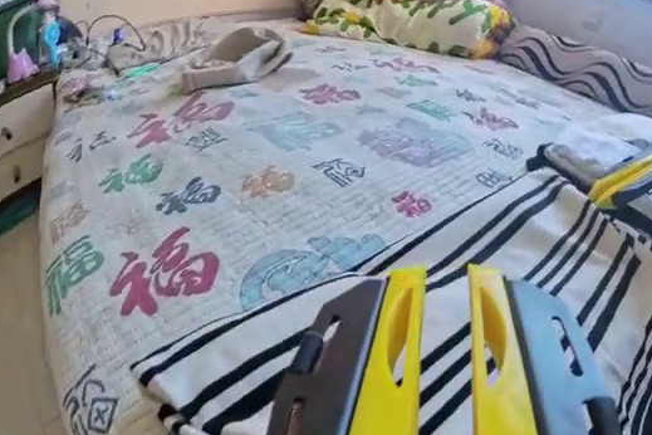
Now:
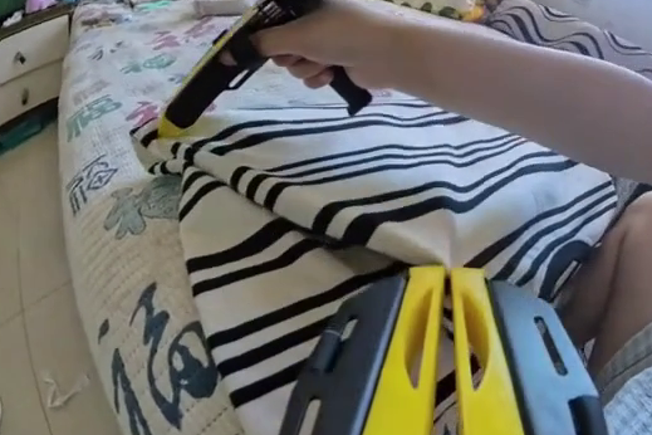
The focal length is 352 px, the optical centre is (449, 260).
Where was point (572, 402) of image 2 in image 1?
on the gripper
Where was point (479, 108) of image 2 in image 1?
moved
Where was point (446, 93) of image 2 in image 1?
moved
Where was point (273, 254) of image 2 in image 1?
out of view
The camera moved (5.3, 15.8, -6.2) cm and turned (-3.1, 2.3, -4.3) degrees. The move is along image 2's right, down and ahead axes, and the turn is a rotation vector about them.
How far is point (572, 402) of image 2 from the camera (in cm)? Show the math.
In image 1: it moves with the camera, so can't triangulate
Estimated depth ≈ 7.5 cm
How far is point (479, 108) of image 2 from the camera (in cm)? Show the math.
In image 1: it moved, so can't triangulate
Estimated depth ≈ 24.4 cm
